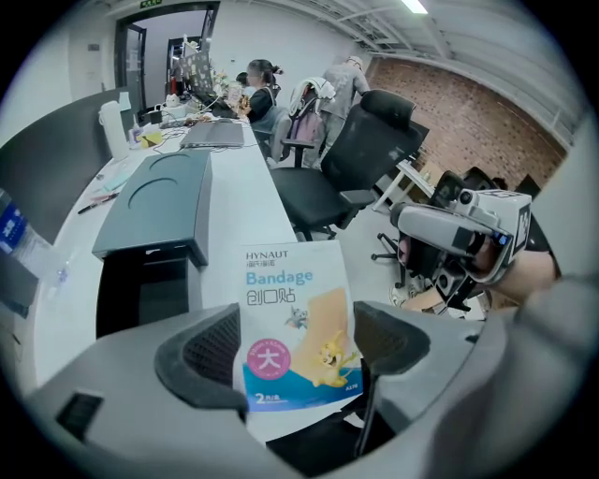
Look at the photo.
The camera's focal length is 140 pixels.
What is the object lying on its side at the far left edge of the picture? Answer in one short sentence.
It is a clear plastic bottle with a blue label.
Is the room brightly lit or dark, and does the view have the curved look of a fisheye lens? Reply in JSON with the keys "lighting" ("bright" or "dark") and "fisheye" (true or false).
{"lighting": "bright", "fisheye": true}
So is the spot at 396,248 further from the camera than 100 cm, would you say? (Y/N)
Y
Farther one, the spot at 362,185 or the packet located at 292,318?
The spot at 362,185
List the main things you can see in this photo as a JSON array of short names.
["bandage packet", "gripper jaws", "white desk", "grey box with an open front", "plastic bottle", "closed laptop", "black office chair", "people", "brick wall", "handheld device with a camera"]
